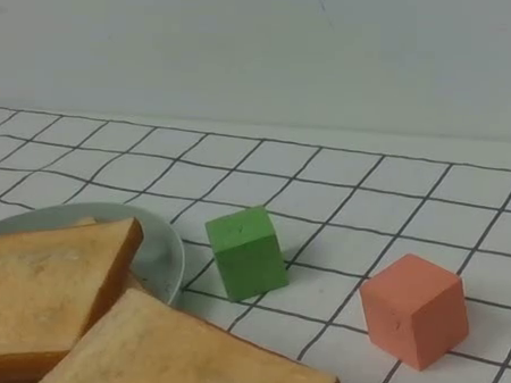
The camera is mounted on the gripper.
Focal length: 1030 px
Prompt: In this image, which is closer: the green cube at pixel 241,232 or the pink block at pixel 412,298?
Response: pink block

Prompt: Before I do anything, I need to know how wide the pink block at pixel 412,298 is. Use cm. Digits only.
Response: 5.5

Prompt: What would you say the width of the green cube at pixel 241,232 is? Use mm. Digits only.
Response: 35

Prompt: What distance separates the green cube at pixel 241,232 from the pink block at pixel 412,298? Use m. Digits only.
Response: 0.115

